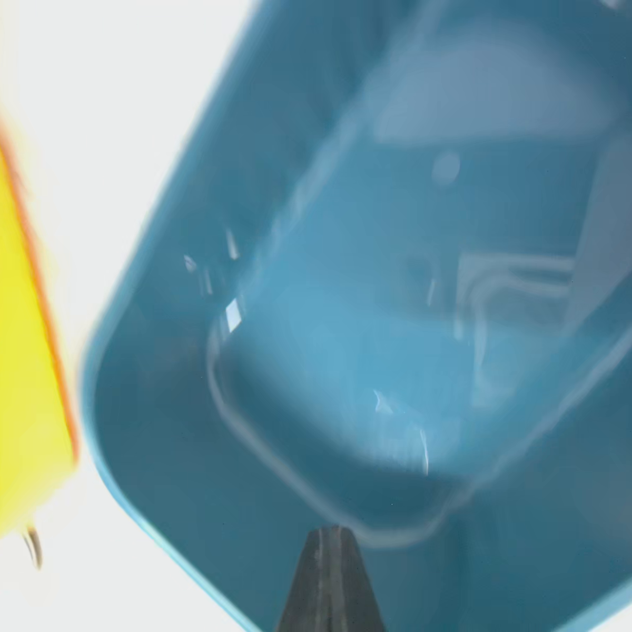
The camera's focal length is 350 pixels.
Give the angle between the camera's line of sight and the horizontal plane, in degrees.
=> 72°
